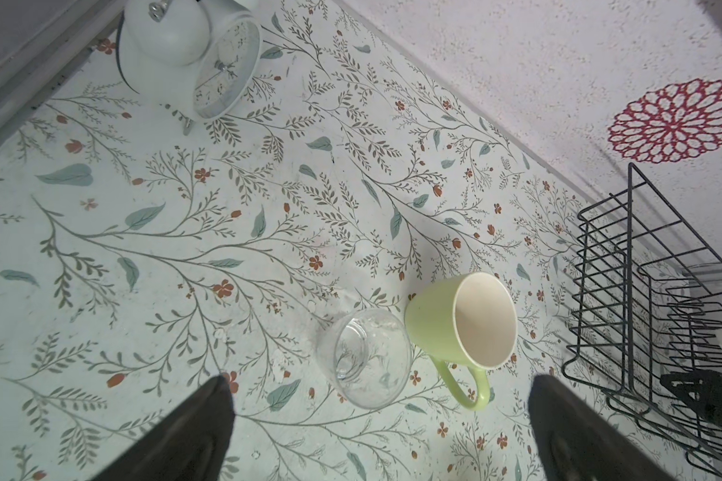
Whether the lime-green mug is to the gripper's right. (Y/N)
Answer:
Y.
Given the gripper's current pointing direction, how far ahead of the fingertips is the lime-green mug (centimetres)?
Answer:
13.5cm.
